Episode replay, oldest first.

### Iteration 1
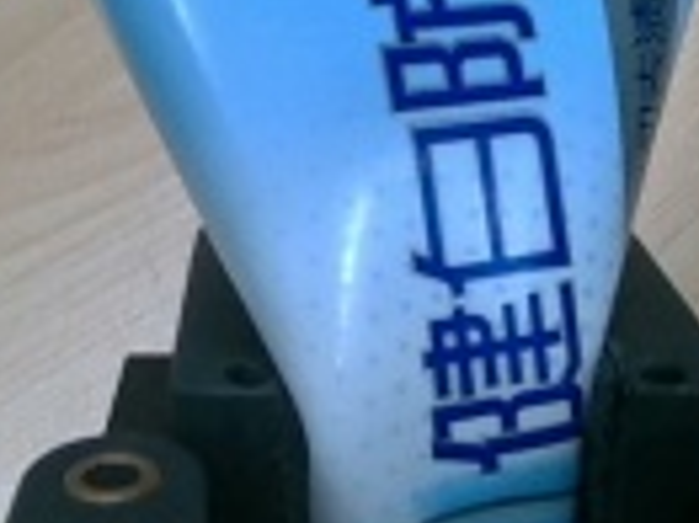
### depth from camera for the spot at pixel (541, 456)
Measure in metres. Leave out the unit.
0.082


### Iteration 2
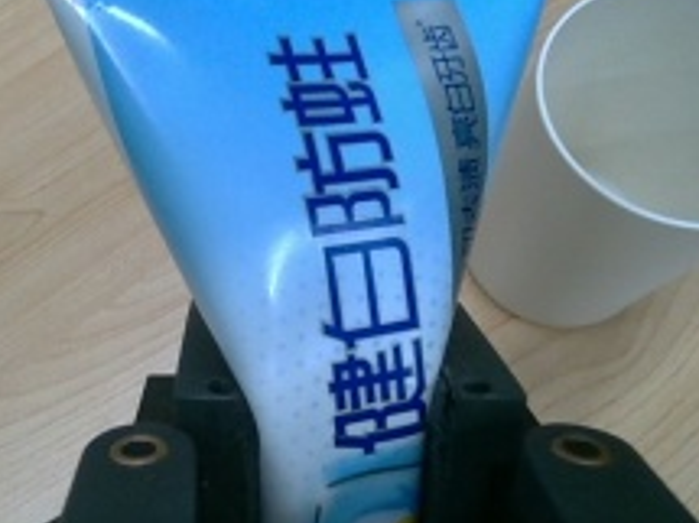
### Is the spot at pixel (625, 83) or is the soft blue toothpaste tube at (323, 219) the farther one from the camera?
spot at pixel (625, 83)

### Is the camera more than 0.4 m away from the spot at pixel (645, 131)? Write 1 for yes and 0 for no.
0

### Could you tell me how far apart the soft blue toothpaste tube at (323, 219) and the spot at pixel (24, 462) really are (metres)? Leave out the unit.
0.205

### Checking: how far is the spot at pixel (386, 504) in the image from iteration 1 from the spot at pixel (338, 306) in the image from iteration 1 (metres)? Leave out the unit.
0.014


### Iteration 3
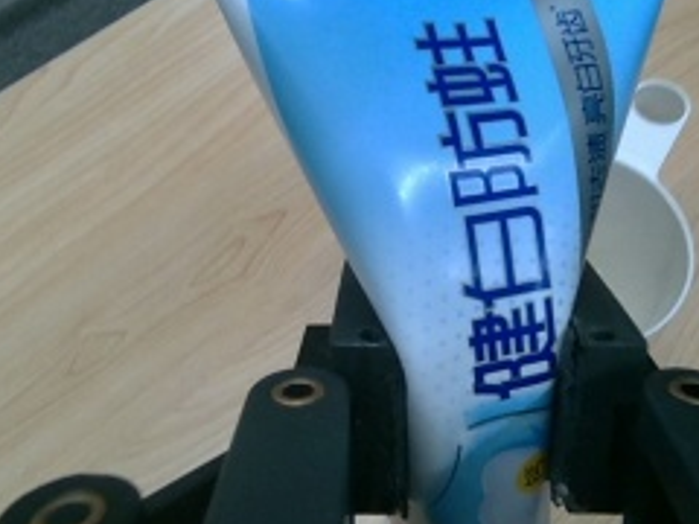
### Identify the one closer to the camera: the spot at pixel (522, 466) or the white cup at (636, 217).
spot at pixel (522, 466)

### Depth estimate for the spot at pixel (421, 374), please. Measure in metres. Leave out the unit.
0.080

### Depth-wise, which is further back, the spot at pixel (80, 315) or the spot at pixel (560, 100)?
spot at pixel (80, 315)

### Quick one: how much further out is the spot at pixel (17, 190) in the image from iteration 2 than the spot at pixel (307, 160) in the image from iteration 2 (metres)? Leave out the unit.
0.193

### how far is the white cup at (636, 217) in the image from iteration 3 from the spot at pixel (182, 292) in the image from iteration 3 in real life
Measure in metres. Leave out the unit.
0.216

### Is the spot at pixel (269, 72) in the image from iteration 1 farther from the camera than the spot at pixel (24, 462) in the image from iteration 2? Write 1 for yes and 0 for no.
0

